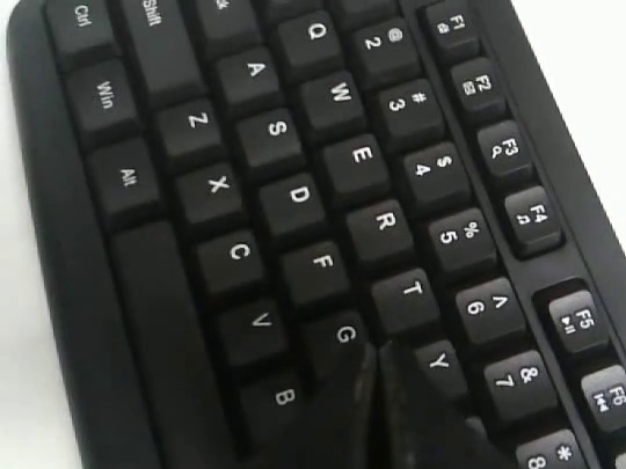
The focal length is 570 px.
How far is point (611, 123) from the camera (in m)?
0.174
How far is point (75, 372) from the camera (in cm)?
14.3
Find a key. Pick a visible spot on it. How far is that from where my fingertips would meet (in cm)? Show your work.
Where the fingertips would meet: pixel (377, 415), depth ~ 12.0 cm
Key: pixel (166, 64), depth ~ 15.5 cm
Ahead = object depth - fingertip depth = 15.5 - 12.0 = 3.5 cm
Right of the fingertips ~ -5.6 cm
Down from the fingertips ~ -8.5 cm
Distance = sqrt(ahead**2 + right**2 + down**2) = sqrt(3.5**2 + (-5.6)**2 + (-8.5)**2) = 10.8 cm
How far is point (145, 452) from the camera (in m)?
0.137
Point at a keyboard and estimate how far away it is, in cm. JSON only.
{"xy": [274, 184], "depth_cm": 14.8}
